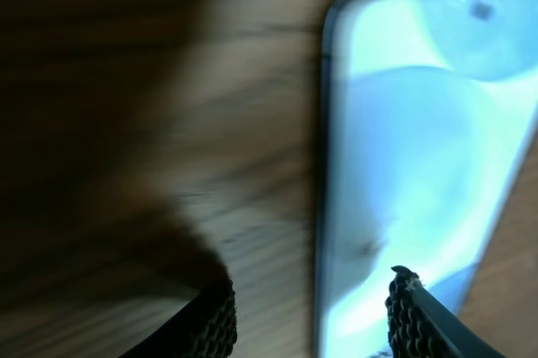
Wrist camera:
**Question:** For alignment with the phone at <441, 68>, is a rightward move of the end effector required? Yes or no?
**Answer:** Yes.

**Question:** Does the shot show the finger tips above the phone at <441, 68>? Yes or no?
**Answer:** No.

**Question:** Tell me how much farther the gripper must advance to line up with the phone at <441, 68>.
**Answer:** Around 1.0 centimeters forward.

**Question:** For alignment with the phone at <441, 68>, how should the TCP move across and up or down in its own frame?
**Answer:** Move the gripper 3.4 centimeters right and 6.2 centimeters up.

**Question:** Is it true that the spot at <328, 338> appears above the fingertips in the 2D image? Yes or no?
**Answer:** No.

